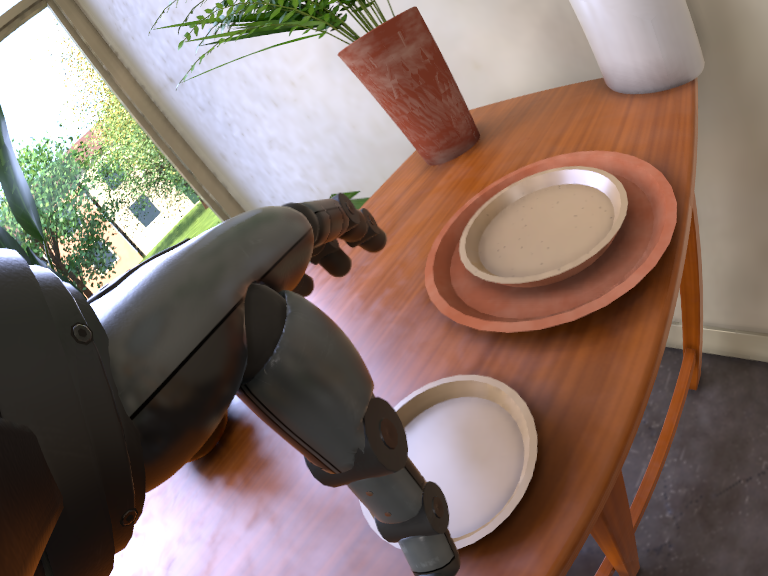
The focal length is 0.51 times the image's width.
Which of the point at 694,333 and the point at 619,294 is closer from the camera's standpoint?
the point at 619,294

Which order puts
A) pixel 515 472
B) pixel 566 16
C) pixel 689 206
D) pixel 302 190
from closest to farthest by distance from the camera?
pixel 515 472 < pixel 689 206 < pixel 566 16 < pixel 302 190

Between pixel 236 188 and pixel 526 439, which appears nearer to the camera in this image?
pixel 526 439

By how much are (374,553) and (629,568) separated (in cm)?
51.3

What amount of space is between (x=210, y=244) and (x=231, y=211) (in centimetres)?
212.3

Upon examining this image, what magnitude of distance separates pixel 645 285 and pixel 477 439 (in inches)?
5.52

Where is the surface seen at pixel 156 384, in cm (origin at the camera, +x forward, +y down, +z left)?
(5.5, 1.6, 3.7)

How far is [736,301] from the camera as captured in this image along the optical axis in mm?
610

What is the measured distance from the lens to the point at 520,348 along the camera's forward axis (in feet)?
0.78

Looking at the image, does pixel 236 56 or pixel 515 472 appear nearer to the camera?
pixel 515 472

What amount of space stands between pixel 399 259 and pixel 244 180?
1.56 meters

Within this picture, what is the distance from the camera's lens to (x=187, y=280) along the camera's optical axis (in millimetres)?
71

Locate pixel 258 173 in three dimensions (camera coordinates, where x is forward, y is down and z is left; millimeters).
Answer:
(1585, -490, 537)

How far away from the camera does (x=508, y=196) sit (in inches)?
13.41

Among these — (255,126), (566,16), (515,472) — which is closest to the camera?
(515,472)

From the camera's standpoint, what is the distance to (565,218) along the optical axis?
281mm

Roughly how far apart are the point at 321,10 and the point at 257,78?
725 millimetres

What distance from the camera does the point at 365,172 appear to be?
3.718 ft

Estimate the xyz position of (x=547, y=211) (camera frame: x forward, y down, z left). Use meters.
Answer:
(0.301, -0.063, -0.134)

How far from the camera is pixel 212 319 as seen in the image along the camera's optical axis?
0.07 m

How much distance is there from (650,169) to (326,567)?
1.184 feet

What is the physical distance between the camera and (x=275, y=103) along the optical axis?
43.70 inches

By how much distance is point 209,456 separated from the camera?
1.141ft
